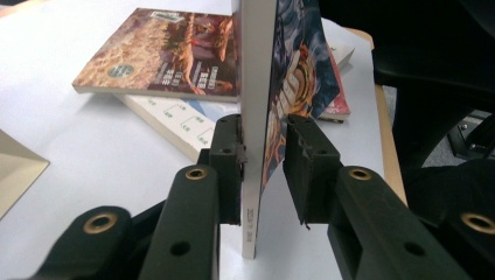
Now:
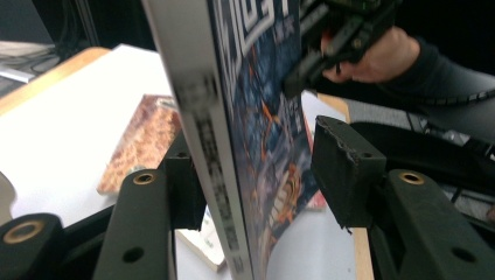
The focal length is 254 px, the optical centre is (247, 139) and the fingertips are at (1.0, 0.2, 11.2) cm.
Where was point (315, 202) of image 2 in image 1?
[336, 108]
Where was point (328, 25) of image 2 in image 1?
out of view
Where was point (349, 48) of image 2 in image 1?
out of view
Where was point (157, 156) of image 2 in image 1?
[146, 58]
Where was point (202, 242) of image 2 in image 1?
[179, 128]
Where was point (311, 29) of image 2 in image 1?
out of view
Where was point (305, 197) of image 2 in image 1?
[322, 99]
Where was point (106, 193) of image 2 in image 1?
[83, 88]
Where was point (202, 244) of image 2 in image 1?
[179, 130]
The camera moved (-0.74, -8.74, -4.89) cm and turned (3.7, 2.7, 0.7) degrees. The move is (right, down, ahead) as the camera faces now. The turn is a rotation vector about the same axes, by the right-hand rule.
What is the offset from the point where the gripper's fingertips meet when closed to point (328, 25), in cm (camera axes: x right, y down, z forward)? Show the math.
In image 1: out of view, so can't triangulate
Estimated depth ≈ 24.6 cm
Right of the camera ≈ 8.0 cm
Down from the camera ≈ -11.2 cm
Offset = (right, down, depth) − fingertips = (8.0, -11.2, 24.6) − (1.0, 0.2, 11.2) = (7.0, -11.4, 13.4) cm
Between the fingers? no
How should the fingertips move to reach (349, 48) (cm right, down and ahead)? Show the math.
In image 1: out of view, so can't triangulate
Estimated depth ≈ 21.5 cm
Right of the camera ≈ 8.8 cm
Down from the camera ≈ -7.8 cm
Offset = (right, down, depth) − fingertips = (8.8, -7.8, 21.5) − (1.0, 0.2, 11.2) = (7.8, -8.0, 10.3) cm
Between the fingers? no
